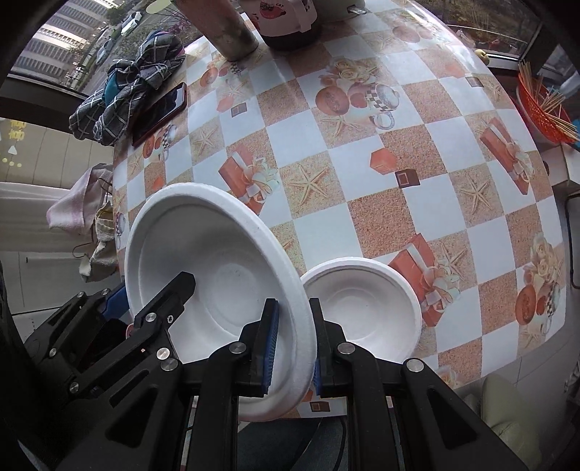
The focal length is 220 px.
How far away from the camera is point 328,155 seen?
0.775ft

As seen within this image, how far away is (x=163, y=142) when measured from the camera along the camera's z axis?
32.4cm

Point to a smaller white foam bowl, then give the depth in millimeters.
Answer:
(363, 304), 217 millimeters

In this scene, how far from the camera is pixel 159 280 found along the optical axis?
0.13 m

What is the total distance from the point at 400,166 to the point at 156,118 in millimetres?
429

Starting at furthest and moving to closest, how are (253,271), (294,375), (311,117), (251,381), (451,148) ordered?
1. (311,117)
2. (451,148)
3. (253,271)
4. (294,375)
5. (251,381)

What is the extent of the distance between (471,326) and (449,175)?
170mm

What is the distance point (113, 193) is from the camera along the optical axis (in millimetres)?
373

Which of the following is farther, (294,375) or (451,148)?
(451,148)

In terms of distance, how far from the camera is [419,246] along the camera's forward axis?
20.5 centimetres

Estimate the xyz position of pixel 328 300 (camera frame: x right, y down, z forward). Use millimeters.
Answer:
(39, 57, 227)

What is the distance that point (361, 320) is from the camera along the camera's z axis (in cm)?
21.7

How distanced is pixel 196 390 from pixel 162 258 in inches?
3.77

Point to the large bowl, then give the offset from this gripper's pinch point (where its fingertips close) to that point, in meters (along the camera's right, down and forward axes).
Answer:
(203, 253), offset (-0.058, -0.032, 0.009)

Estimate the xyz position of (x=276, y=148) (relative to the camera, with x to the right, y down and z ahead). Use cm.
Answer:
(-1.7, -11.9, 25.6)

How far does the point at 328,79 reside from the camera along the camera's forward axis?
234 millimetres

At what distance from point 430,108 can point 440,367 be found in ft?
1.01

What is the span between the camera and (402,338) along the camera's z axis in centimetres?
17.4

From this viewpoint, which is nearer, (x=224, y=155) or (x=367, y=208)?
(x=367, y=208)
